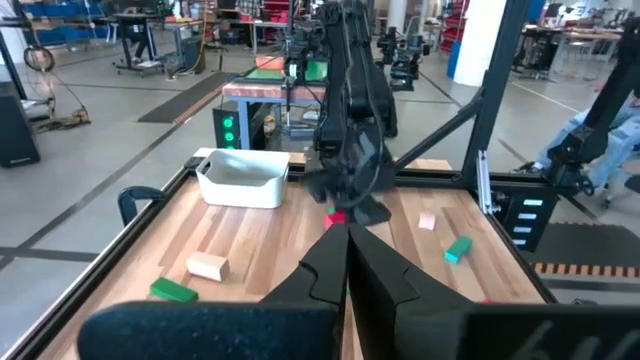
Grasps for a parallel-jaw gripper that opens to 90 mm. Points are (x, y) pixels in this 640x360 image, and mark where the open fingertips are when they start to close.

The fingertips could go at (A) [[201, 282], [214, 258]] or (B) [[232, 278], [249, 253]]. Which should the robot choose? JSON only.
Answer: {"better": "A", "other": "misses"}

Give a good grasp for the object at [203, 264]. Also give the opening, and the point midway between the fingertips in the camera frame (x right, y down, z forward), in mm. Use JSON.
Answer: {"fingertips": [[214, 288], [231, 260]], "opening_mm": 66, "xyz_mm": [-165, 153, 542]}

